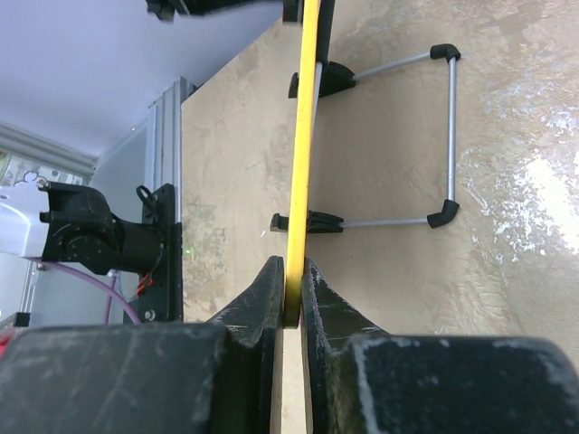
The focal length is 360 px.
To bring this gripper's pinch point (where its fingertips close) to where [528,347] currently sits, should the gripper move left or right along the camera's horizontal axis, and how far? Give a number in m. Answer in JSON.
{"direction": "right", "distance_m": 0.024}

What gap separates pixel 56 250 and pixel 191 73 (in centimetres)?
35.9

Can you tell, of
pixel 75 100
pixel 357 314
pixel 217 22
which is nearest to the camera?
pixel 357 314

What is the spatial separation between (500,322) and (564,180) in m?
0.100

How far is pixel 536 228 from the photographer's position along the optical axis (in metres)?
0.228

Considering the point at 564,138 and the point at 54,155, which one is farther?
the point at 54,155

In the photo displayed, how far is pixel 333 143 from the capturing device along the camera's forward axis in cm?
35.2

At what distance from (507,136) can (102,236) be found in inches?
15.65

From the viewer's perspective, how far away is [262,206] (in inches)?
15.45

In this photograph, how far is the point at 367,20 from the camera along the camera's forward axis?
0.366 meters

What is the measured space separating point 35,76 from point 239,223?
0.430 m

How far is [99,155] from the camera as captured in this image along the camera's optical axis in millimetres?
725

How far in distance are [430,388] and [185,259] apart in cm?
45.8

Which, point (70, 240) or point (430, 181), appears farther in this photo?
point (70, 240)

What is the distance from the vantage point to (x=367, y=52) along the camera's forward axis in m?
0.355

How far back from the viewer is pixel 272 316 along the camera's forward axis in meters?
0.088

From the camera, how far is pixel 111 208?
0.628m

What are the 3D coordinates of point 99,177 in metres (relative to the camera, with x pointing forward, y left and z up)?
(0.702, 0.391, 0.090)

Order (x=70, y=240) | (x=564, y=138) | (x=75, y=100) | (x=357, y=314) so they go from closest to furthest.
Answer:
(x=357, y=314), (x=564, y=138), (x=70, y=240), (x=75, y=100)

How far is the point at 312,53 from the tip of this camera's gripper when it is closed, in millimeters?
84

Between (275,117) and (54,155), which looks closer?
(275,117)

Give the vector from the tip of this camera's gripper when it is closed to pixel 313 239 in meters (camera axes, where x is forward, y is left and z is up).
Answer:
(0.189, -0.017, 0.002)

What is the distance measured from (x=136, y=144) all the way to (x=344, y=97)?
0.432 m

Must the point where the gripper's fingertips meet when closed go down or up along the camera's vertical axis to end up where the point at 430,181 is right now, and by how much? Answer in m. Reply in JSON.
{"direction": "up", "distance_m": 0.051}

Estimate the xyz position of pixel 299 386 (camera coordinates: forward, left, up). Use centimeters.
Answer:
(30.7, -0.3, -14.2)

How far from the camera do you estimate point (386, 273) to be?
0.931 ft

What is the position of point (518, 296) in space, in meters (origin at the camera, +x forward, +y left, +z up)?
(0.224, -0.141, -0.047)
